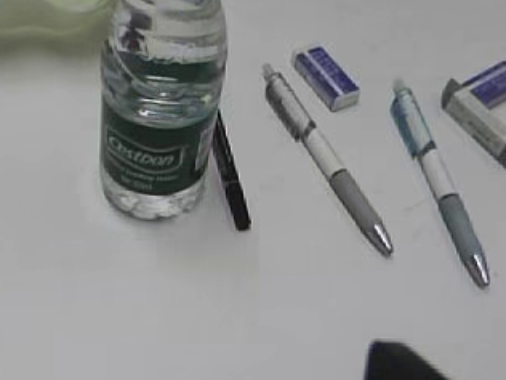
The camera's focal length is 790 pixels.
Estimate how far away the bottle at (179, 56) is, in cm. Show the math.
Real size ≈ 5.6 cm
Opposite edges: (101, 56), (226, 56)
Size in pixels = 226 − 101 = 125 px
Distance = focal length × real size ÷ size in pixels = 790 × 5.6 ÷ 125 = 35.4 cm
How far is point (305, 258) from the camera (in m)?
0.416
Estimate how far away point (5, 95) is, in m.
0.474
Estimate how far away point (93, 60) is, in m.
0.498
